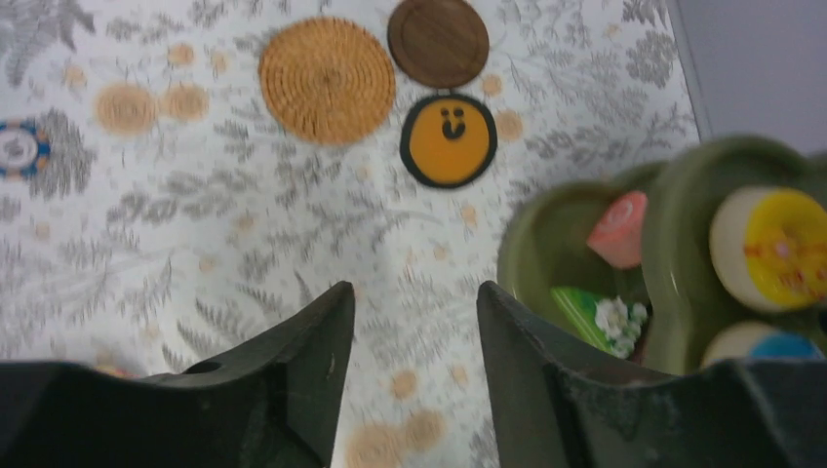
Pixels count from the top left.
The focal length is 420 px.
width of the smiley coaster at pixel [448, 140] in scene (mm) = 84
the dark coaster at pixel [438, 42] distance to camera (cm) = 36.1
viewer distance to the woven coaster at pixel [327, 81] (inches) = 13.2
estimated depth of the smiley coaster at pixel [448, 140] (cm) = 35.7
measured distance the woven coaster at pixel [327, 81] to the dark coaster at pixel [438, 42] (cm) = 10.3
